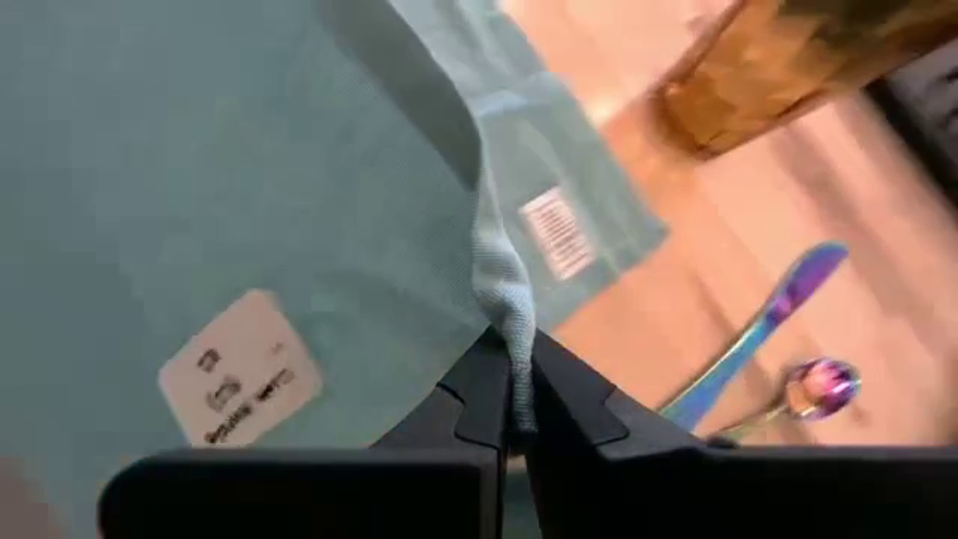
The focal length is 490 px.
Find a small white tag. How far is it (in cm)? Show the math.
Location: (560, 238)
Endpoints: (540, 196), (577, 271)
Span in pixels = √((577 − 540)² + (271 − 196)²) = 84 px
Physical span ≈ 4.2 cm
Depth = focal length × physical span ÷ span in pixels = 490 × 4.2 ÷ 84 = 24.5 cm
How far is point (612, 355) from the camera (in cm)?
23.3
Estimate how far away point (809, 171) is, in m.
0.340
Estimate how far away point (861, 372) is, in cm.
29.6
